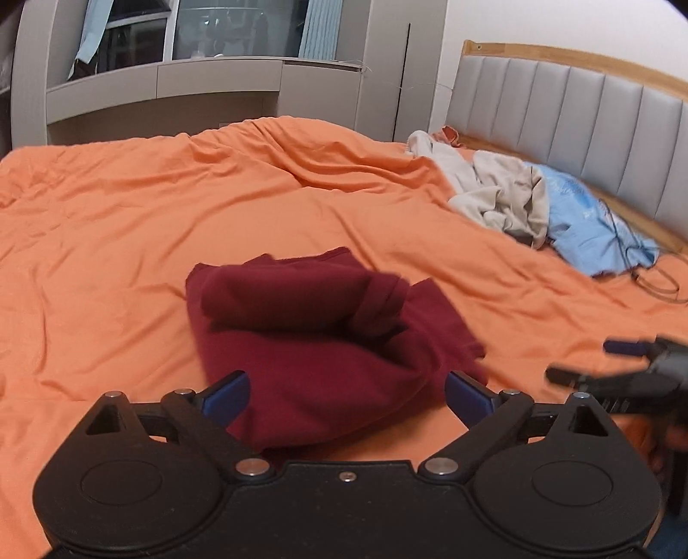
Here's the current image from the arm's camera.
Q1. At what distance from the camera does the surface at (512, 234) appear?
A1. Roughly 677 millimetres from the viewpoint.

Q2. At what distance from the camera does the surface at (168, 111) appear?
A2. Roughly 1402 millimetres from the viewpoint.

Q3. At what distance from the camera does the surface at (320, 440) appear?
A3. Roughly 177 millimetres from the viewpoint.

